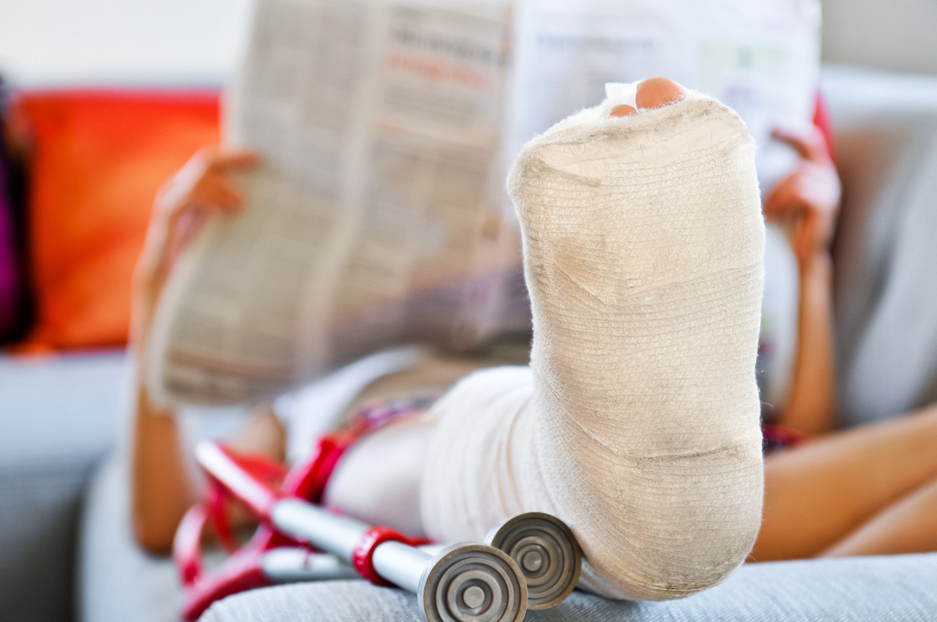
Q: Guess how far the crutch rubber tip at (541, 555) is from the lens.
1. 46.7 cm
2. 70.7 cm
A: 2.
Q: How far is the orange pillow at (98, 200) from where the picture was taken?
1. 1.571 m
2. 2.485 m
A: 1.
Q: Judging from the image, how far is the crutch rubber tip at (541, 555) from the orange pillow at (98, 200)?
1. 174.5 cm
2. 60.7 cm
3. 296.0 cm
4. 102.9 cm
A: 4.
